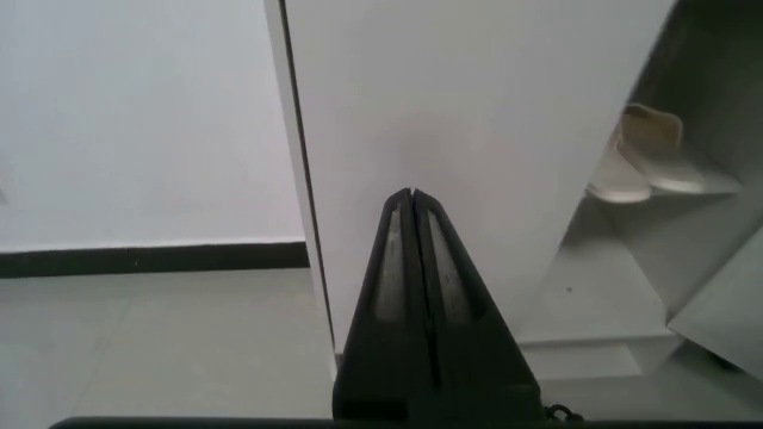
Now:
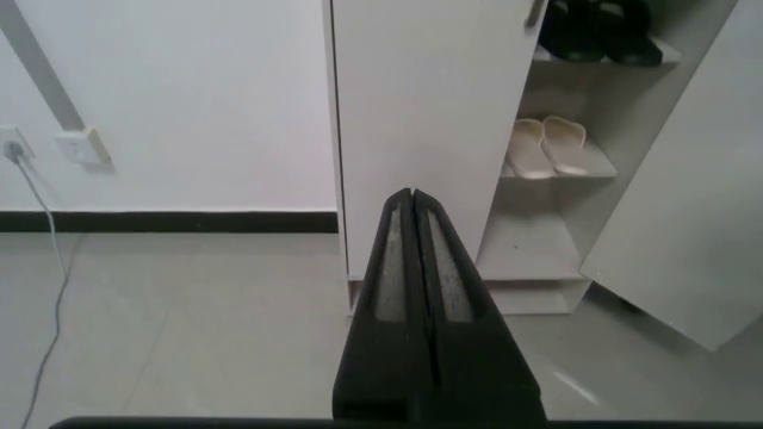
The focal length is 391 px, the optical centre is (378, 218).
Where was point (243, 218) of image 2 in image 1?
[191, 254]
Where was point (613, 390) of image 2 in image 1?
out of view
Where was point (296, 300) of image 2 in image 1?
[260, 372]
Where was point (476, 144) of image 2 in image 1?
[542, 150]
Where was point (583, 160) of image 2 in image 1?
[689, 170]
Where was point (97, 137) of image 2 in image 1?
out of view
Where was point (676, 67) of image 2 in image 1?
out of view
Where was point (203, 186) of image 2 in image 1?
[130, 214]
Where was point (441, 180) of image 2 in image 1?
[476, 213]
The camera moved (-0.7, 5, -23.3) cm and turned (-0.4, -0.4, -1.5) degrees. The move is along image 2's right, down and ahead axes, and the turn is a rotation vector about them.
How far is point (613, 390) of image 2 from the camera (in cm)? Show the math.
In image 1: out of view, so can't triangulate
Estimated depth ≈ 70.6 cm
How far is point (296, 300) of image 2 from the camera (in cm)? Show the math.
In image 1: (260, 372)
Lens distortion: small
With the camera's turn undone = (260, 372) rotated by (0.4, 0.4, 1.5) degrees = (259, 365)
Disparity in y = 365 − 300 = 65 px
Pixels from centre = 365 − 218 = 147 px
Depth = (focal length × move down − pixels from centre × move ahead) ÷ disparity = (391 × 5 − 147 × (-23.3)) ÷ 65 = (1955 − (-3425.1)) ÷ 65 = 5380.1 ÷ 65 = 82.8 cm
